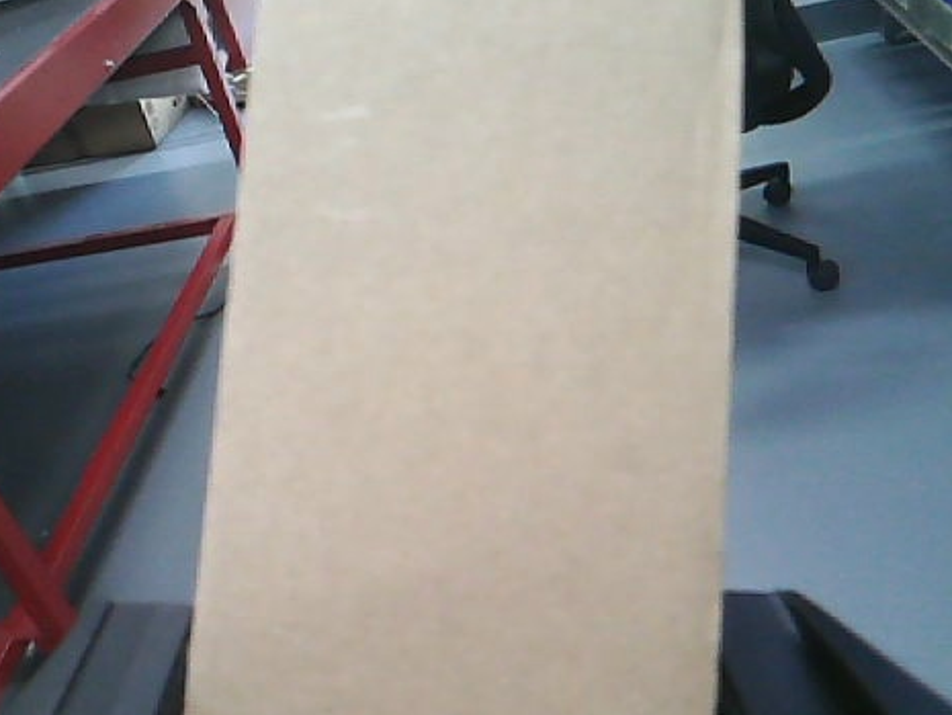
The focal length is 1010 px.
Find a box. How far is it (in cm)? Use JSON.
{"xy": [469, 398], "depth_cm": 9.0}
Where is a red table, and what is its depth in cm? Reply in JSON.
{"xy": [3, 156], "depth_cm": 143.7}
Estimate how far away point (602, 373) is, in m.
0.089
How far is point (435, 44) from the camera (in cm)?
9.6
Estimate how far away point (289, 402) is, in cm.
9.1
